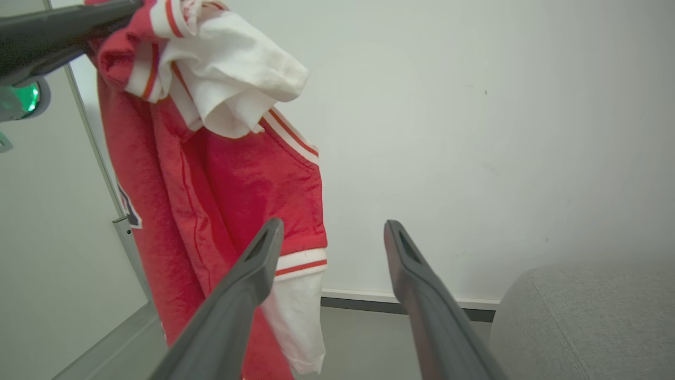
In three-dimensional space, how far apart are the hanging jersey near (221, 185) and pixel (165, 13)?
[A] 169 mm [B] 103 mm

[B] 103 mm

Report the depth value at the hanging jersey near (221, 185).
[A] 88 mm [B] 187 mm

[B] 187 mm

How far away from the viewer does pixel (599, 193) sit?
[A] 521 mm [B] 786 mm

[A] 521 mm

